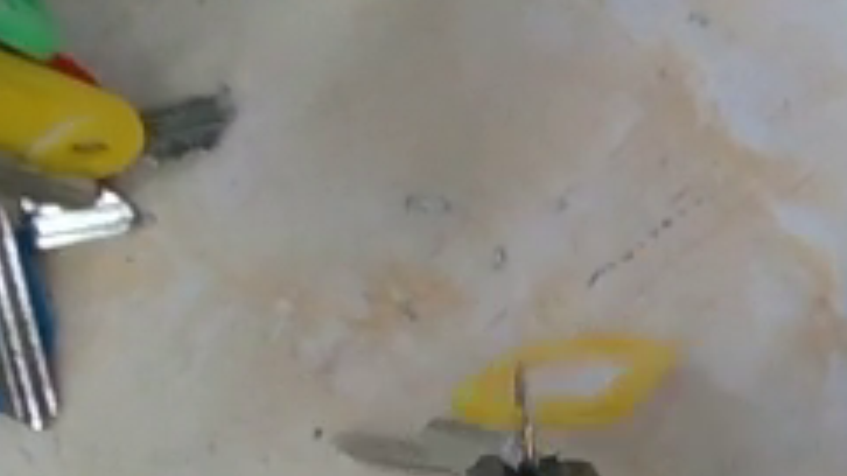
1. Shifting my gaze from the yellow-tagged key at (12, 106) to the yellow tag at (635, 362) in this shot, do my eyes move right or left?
Right.
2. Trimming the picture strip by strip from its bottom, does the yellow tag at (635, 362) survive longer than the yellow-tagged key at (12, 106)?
No.
